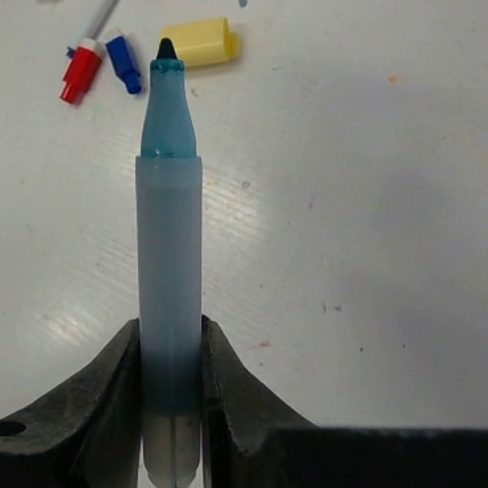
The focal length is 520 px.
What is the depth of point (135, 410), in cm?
9.4
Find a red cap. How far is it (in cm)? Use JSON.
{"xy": [80, 73], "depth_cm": 31.8}
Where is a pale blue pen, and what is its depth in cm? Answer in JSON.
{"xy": [170, 218], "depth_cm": 10.7}
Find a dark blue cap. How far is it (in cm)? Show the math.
Pixel: (123, 65)
Edges: (115, 37), (136, 95)
Size in the image = √((136 - 115)² + (95 - 37)²) = 62 px
Physical size ≈ 3.6 cm
Depth = focal length × physical size / size in the image = 520 × 3.6 / 62 = 30.2 cm
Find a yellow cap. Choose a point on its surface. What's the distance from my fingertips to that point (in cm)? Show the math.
Where the fingertips would meet: at (172, 334), depth ≈ 14.9 cm
Yellow cap: at (200, 41), depth ≈ 28.5 cm
Ahead = object depth - fingertip depth = 28.5 - 14.9 = 13.6 cm
Right of the fingertips ≈ 1.1 cm
Down from the fingertips ≈ -14.4 cm
Straight-line distance = √(ahead² + right² + down²) = √(13.6² + 1.1² + (-14.4)²) = 19.8 cm
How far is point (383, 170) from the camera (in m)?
0.261
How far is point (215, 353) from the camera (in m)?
0.114
